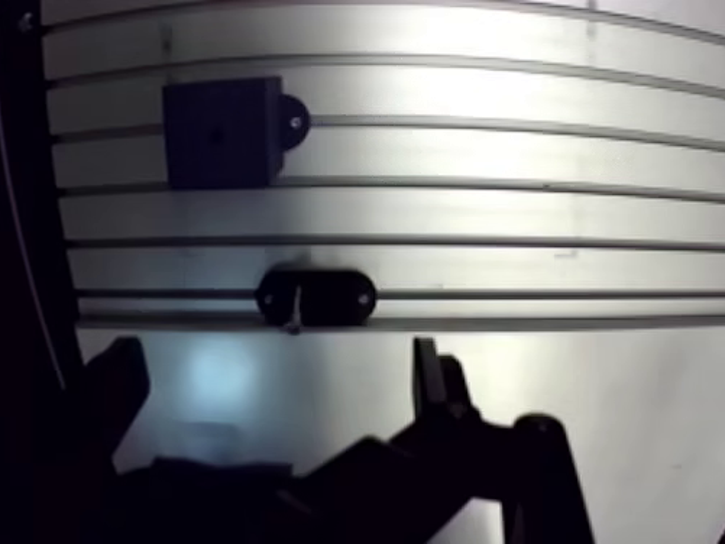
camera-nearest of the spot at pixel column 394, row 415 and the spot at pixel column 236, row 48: The spot at pixel column 236, row 48.
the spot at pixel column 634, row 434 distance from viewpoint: 529 millimetres.
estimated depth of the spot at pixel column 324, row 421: 527 millimetres.
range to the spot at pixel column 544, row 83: 415 millimetres.
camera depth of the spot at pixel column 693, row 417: 522 millimetres.
